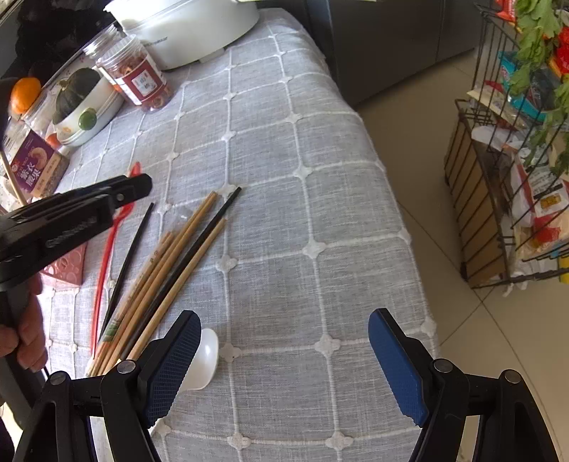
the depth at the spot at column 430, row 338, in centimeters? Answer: 15.3 centimeters.
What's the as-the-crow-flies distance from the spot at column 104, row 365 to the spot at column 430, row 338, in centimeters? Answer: 29.1 centimeters.
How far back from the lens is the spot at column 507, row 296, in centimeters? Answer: 40.0 centimeters.
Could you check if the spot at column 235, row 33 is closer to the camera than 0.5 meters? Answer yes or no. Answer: Yes.
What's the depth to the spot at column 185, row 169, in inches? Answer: 10.4 inches.
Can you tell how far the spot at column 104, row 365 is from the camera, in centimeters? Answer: 19.4 centimeters.
